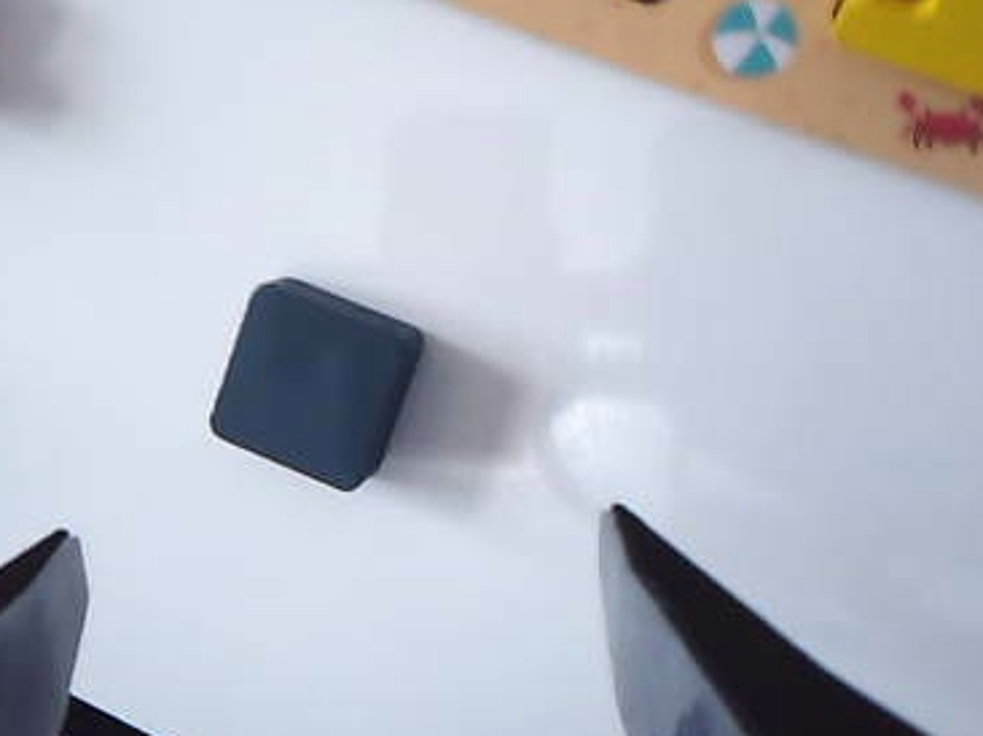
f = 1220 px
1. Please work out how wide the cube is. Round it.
~3 centimeters
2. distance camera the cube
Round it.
~22 centimeters
